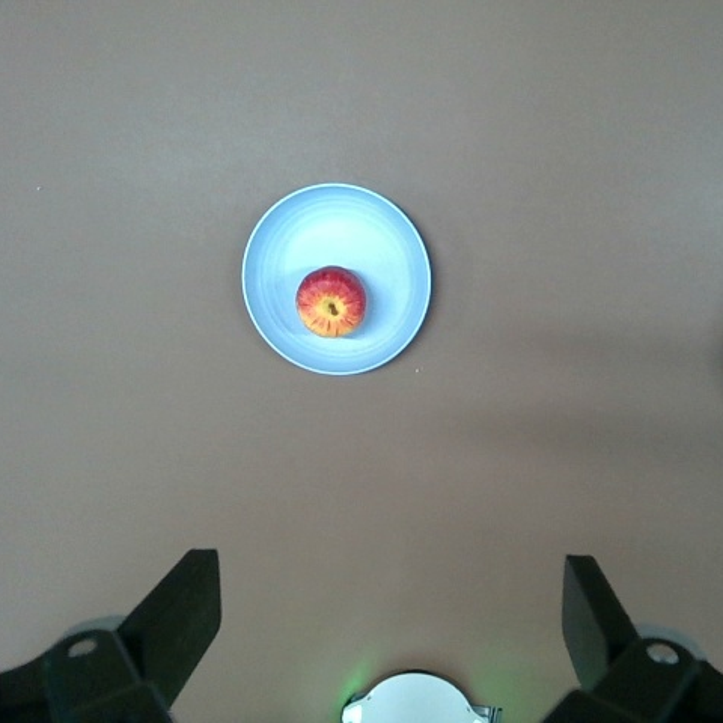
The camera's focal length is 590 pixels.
If I'm setting the blue plate at pixel (329, 225) down, will it need less room than the apple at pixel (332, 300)?
no
If held right in front of the wrist camera, which would block less of the view, the apple or the blue plate at pixel (329, 225)?
the apple
